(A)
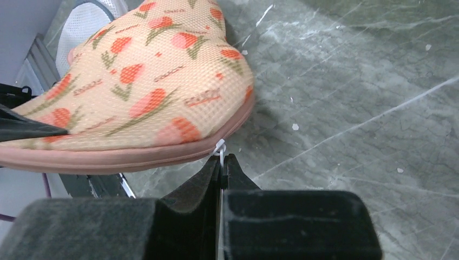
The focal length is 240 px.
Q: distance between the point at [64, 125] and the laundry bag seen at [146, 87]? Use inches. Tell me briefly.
approx 2.2 in
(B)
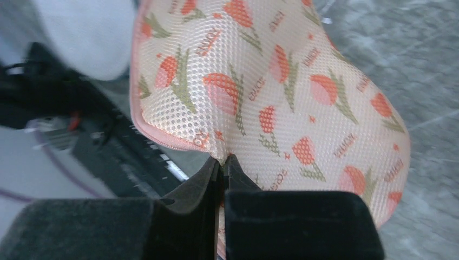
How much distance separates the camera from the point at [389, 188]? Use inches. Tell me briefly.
I'd estimate 7.5 in.
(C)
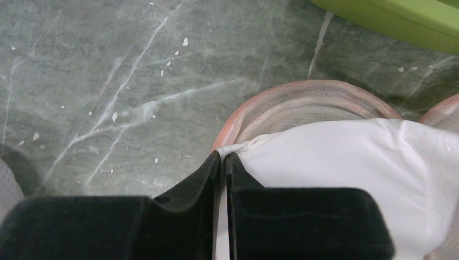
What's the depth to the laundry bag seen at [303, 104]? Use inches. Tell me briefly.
It's about 6.8 in away.
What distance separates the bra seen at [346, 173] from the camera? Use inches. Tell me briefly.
6.3 in, roughly.
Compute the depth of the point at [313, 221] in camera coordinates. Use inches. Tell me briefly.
Around 1.2 in.
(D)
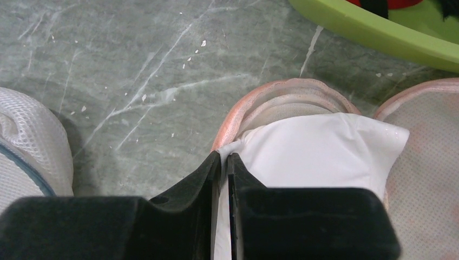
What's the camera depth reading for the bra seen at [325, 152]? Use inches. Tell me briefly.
It's roughly 6.7 in from the lens.
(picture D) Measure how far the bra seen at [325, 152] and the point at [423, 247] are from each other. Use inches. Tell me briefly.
Roughly 6.3 in in a straight line.
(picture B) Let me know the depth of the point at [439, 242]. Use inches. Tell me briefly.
Somewhere near 9.6 in.
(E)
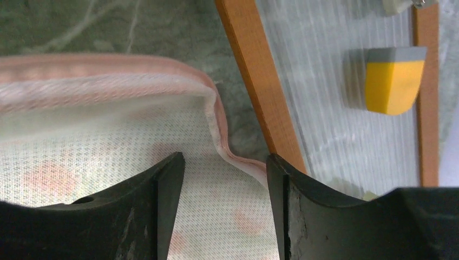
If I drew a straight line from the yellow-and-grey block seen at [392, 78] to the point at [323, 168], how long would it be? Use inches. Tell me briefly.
3.6 in or so.
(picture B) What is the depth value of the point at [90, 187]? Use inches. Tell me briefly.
15.5 in.
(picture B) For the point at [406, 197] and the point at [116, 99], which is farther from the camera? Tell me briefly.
I think the point at [116, 99].
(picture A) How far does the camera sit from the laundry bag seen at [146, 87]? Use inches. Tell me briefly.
Depth: 6.0 in.
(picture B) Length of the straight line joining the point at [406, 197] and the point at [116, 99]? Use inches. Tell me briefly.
Around 15.4 in, point to point.
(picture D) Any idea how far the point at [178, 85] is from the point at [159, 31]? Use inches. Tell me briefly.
Roughly 2.3 in in a straight line.
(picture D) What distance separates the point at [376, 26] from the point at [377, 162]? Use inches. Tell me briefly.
Close to 3.6 in.
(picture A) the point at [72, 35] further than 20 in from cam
No.
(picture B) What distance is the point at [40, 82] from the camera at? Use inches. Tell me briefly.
Looks like 12.0 in.
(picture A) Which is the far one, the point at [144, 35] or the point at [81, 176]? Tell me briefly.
The farther one is the point at [81, 176].
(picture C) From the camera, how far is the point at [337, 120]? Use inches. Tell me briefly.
I'd say 6.3 in.
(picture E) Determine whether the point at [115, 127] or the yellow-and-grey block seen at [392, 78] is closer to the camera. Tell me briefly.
The nearer one is the point at [115, 127].
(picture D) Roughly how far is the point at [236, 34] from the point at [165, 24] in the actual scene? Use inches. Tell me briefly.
Estimated: 2.9 in.
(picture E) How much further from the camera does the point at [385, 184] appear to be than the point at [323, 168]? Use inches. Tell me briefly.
Something like 1.9 in.
